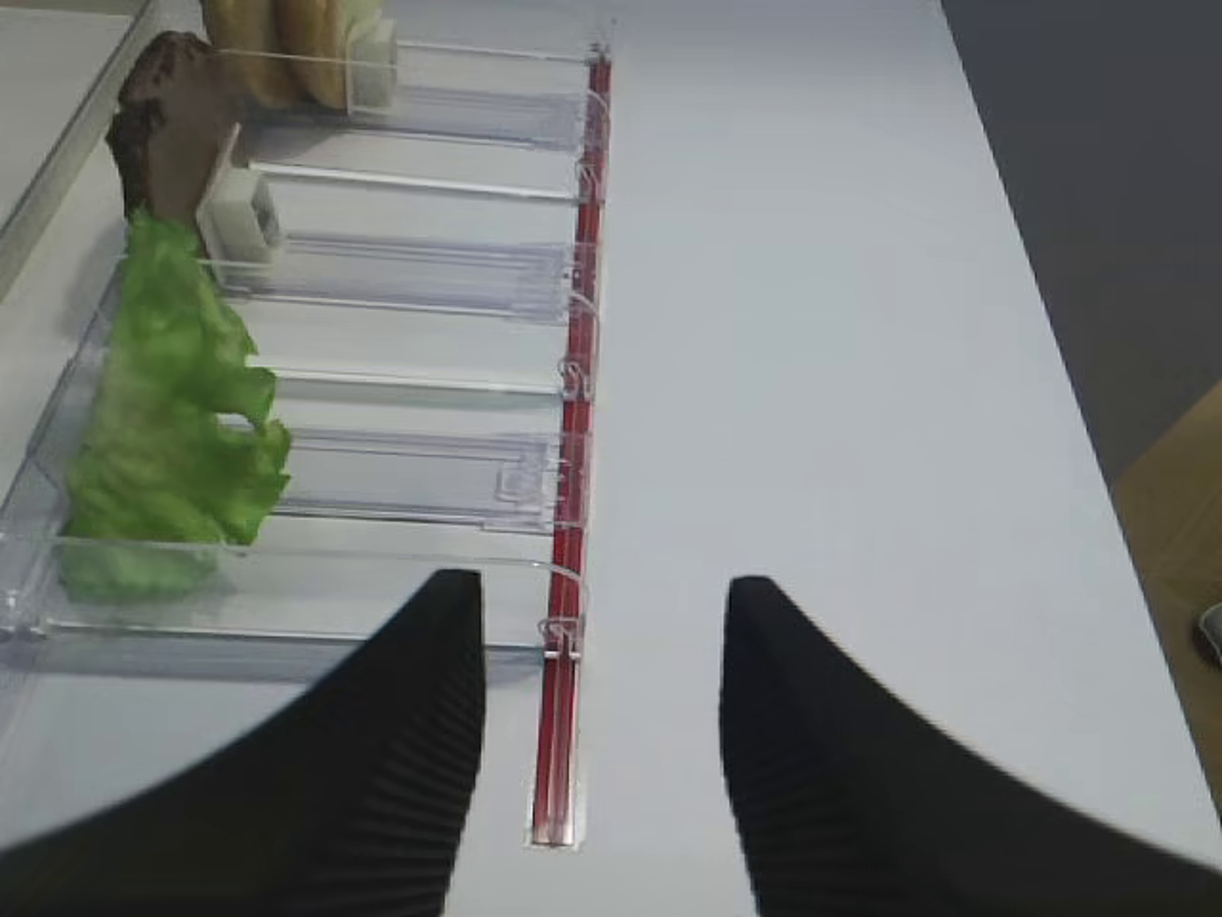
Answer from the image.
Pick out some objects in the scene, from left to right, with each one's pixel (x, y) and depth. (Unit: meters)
1. green lettuce leaf: [182, 444], 0.269 m
2. bread bun: [241, 25], 0.382 m
3. clear plastic tray: [422, 308], 0.385 m

